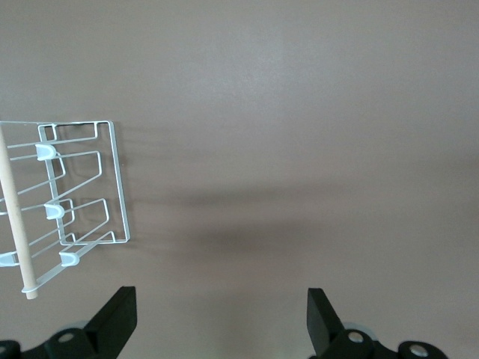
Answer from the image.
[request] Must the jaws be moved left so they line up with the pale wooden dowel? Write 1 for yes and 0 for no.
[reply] 1
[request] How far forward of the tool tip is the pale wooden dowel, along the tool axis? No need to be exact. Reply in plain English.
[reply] Ignoring sideways offset, the pale wooden dowel is ahead of the fingertips along the gripper's axis by 207 mm.
